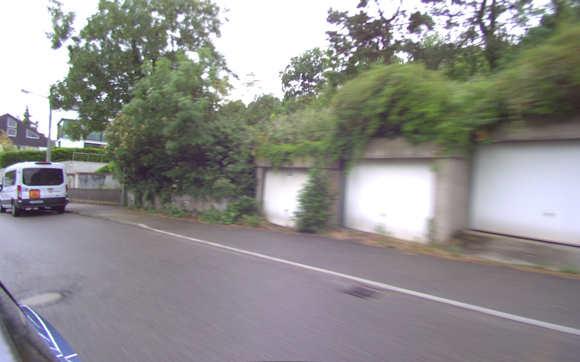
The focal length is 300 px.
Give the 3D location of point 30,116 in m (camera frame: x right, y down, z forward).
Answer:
(-57.38, -13.88, 67.90)

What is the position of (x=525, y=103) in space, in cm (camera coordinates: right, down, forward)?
(477, -148, 599)

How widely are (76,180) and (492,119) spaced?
32815mm

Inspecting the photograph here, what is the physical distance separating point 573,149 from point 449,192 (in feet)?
7.96

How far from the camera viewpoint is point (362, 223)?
8.84 meters

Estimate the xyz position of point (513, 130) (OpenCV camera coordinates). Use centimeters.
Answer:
(503, -105, 664)

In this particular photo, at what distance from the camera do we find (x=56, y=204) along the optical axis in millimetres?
14665

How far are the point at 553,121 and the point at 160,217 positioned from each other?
12.3 meters

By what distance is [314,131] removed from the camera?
10.8 meters

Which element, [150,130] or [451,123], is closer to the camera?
[451,123]

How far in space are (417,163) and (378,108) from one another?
171 cm

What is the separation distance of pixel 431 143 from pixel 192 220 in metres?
8.66

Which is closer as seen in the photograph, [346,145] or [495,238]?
[495,238]

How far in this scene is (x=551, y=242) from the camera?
20.6ft

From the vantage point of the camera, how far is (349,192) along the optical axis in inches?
365

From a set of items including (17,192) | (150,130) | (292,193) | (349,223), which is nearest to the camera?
(349,223)

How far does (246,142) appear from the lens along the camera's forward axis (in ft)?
39.1

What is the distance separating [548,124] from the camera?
6199 mm

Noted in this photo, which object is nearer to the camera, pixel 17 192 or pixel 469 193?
pixel 469 193

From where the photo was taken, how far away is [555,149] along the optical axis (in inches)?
250

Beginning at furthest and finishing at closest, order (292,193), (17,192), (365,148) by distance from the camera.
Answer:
(17,192) > (292,193) > (365,148)

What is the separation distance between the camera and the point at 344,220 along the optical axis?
938 cm

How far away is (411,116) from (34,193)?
1640 centimetres
